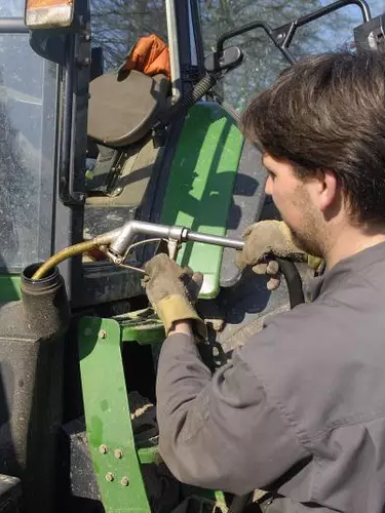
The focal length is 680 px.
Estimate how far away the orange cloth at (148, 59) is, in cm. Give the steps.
Edge pixels: (120, 69), (170, 69)
Real size ≈ 21.4 cm
Size in the image = 170 − 120 = 50 px
Distance = focal length × real size / size in the image = 680 × 21.4 / 50 = 291.0 cm
